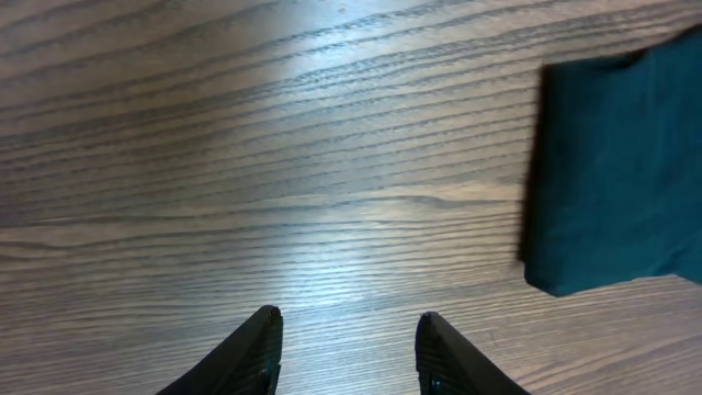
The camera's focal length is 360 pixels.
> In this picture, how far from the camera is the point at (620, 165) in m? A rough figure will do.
0.20
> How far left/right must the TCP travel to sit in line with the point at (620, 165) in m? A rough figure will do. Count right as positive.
0.15
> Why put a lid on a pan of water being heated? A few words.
So it boils faster
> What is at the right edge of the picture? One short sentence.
It is a piece of dark teal fabric.
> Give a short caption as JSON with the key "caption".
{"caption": "A gripper over a wood-grain surface with dark teal fabric at the right"}
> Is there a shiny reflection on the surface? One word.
Yes
